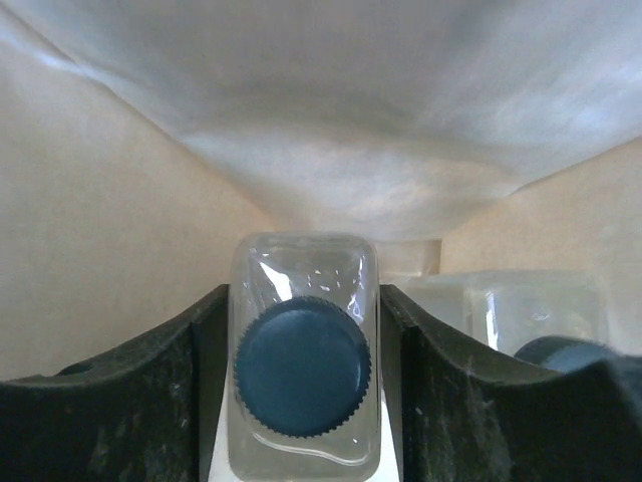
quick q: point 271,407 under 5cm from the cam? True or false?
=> False.
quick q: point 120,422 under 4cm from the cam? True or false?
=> False.
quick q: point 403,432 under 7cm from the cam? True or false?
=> False.
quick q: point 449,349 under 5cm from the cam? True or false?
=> False.
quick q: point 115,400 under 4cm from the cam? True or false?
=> False.
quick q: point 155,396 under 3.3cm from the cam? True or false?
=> False.
